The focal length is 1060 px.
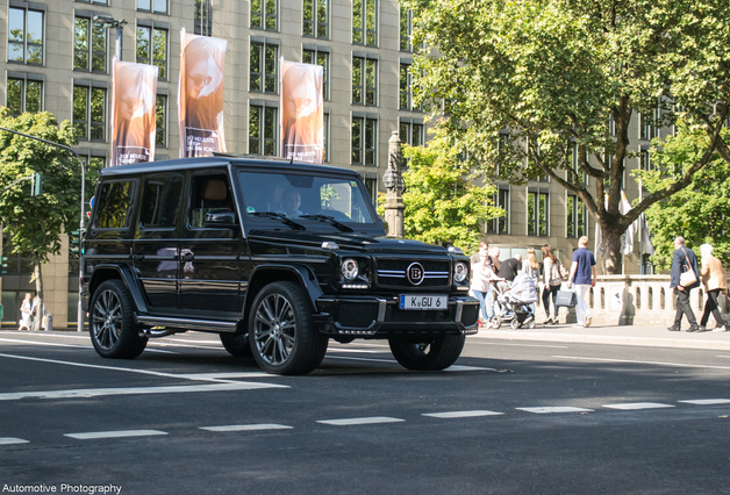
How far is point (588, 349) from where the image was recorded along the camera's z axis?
53.8 ft

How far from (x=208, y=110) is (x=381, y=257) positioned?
25269 millimetres

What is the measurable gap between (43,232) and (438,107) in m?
19.5

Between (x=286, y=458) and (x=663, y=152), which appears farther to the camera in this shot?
(x=663, y=152)

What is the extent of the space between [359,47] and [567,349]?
46275mm

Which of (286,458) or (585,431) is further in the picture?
(585,431)

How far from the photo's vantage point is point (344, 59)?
60043mm

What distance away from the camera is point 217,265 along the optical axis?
35.0ft

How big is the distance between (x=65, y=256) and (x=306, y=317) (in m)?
46.1

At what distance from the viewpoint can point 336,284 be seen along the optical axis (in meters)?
9.57

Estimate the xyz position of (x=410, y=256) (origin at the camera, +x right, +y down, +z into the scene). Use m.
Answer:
(0.43, 0.08, 9.95)

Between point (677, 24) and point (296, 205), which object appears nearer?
point (296, 205)

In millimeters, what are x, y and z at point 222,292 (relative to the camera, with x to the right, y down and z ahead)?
(-1427, 449, 10593)

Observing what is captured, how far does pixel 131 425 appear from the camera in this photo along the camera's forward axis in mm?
6428

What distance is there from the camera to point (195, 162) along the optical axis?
11.2 m

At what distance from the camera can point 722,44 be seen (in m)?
30.1

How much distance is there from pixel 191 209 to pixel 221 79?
80.9 ft

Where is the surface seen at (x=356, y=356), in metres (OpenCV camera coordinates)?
(-0.11, 1.36, 13.22)

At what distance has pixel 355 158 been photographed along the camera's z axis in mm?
60631

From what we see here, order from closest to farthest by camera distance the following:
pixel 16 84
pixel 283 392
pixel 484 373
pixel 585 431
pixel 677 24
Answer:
pixel 585 431 < pixel 283 392 < pixel 484 373 < pixel 677 24 < pixel 16 84

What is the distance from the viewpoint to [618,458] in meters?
5.43

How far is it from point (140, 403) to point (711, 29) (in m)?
26.4

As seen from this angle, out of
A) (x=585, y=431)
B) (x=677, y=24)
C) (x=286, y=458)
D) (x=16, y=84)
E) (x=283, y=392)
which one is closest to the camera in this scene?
(x=286, y=458)
